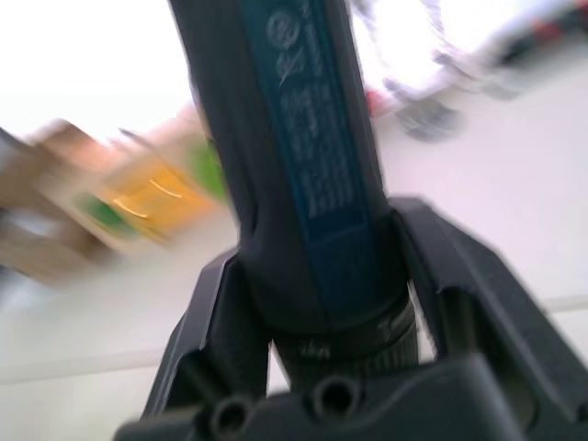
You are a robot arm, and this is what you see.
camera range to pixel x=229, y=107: 2.5 in
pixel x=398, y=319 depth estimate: 3.1 in
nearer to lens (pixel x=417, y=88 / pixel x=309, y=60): Pixel x=309, y=60
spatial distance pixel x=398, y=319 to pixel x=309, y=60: 2.2 in
